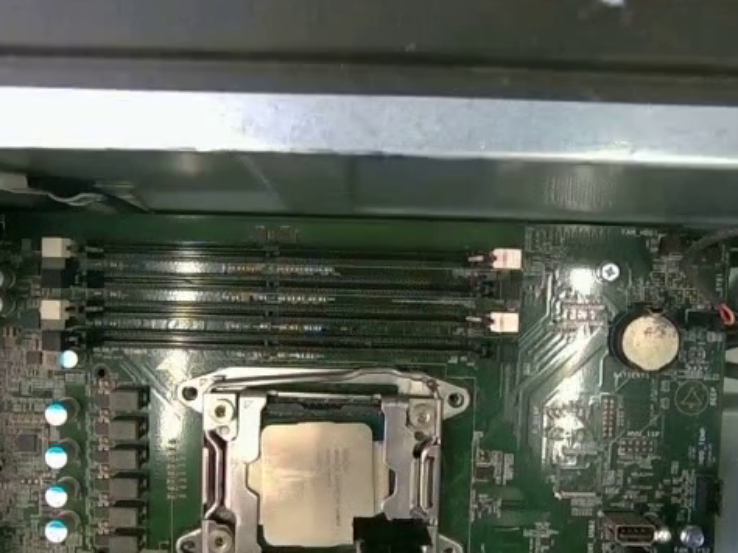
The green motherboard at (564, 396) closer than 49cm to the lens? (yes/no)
yes
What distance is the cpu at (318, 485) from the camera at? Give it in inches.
approx. 8.3in
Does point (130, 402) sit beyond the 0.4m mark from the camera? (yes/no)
no
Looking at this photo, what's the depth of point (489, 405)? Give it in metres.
approx. 0.222m
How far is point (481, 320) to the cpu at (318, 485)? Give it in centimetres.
approx. 8.1cm
